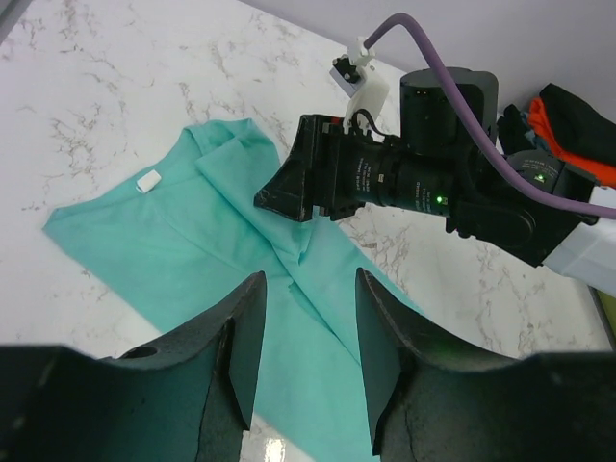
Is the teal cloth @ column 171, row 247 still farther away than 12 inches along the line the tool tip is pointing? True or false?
false
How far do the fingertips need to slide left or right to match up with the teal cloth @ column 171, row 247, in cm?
15 centimeters to the left
